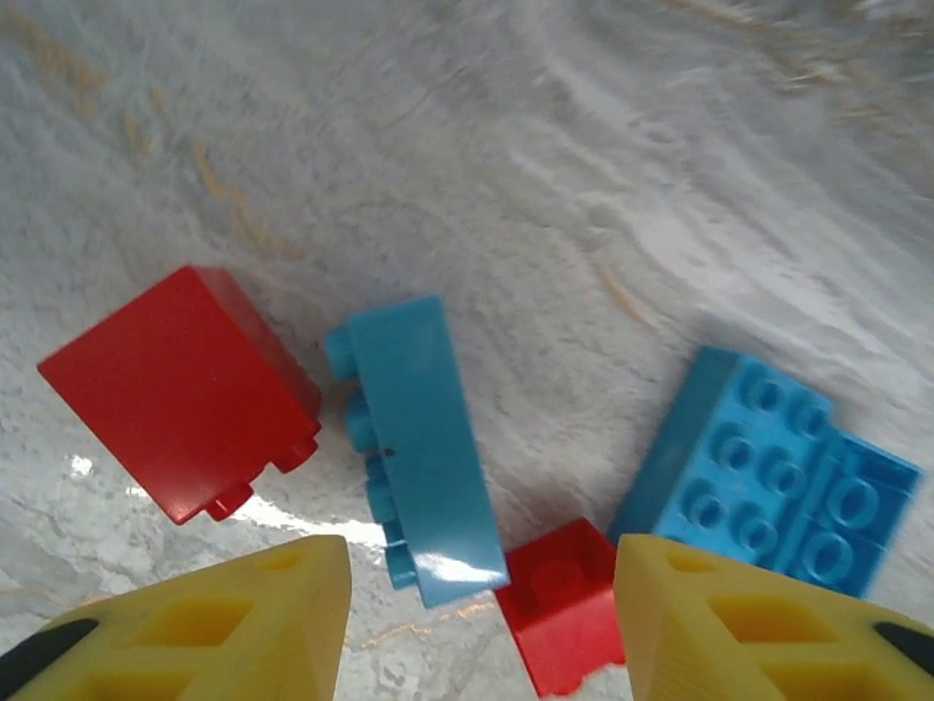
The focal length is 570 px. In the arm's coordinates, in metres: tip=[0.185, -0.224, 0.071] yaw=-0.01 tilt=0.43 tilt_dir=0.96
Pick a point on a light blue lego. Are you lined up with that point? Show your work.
Light blue lego: pixel (406, 416)
Where the gripper would land: (451, 510)
Gap right in the picture: about -0.009 m
Gap up in the picture: about 0.020 m
Picture right, in the arm's axes = (cos(yaw), sin(yaw)) = (cos(-0.01), sin(-0.01)) = (1.000, -0.010)
Picture up, in the arm's axes = (-sin(yaw), cos(yaw)) = (0.010, 1.000)
Move = gap right * picture right + gap up * picture up = -0.009 * (1.000, -0.010) + 0.020 * (0.010, 1.000) = (-0.009, 0.020) m
Target = tip + move = (0.185, -0.224) + (-0.009, 0.020) = (0.176, -0.204) m
Length of the move = sqrt((-0.009)^2 + 0.020^2) = 0.022 m
Lined up (within 0.02 m)? 0.022 >= 0.02, so no
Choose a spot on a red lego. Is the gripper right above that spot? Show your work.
Red lego: pixel (183, 380)
Where the gripper would land: (451, 510)
Gap right in the picture: about -0.049 m
Gap up in the picture: about 0.029 m
Picture right, in the arm's axes = (cos(yaw), sin(yaw)) = (cos(-0.01), sin(-0.01)) = (1.000, -0.010)
Picture up, in the arm's axes = (-sin(yaw), cos(yaw)) = (0.010, 1.000)
Move = gap right * picture right + gap up * picture up = -0.049 * (1.000, -0.010) + 0.029 * (0.010, 1.000) = (-0.049, 0.029) m
Target = tip + move = (0.185, -0.224) + (-0.049, 0.029) = (0.136, -0.195) m
Length of the move = sqrt((-0.049)^2 + 0.029^2) = 0.057 m
Lined up (within 0.02 m)? 0.057 >= 0.02, so no
